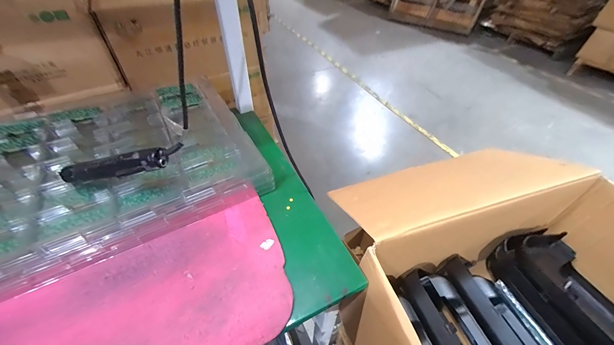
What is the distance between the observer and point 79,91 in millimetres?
948

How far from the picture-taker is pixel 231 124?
0.601 metres

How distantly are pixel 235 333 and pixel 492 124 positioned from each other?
233.9 centimetres

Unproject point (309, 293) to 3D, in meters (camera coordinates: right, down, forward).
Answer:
(0.003, 0.191, 0.414)

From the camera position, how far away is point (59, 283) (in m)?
0.410

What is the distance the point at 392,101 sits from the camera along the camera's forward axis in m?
2.174

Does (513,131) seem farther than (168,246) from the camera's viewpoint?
Yes

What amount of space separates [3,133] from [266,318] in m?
0.731

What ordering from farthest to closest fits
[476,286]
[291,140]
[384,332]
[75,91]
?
[291,140]
[75,91]
[476,286]
[384,332]

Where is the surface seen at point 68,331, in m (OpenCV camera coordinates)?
(-0.331, 0.220, 0.365)

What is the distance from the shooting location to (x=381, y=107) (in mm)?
2146

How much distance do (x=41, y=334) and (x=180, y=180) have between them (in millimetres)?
284

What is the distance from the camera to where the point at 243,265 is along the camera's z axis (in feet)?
1.427

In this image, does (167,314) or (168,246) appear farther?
(168,246)

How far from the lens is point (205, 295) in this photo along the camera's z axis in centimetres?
40.0

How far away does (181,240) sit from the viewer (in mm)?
462

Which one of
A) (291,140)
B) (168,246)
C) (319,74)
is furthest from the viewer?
(319,74)

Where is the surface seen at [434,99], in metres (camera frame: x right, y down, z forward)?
(1.069, -0.607, 2.198)

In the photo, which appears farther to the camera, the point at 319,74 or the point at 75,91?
the point at 319,74

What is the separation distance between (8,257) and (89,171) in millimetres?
159

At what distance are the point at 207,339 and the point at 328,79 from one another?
2430 mm

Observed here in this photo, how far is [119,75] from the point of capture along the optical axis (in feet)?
3.330

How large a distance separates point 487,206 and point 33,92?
1.393 meters
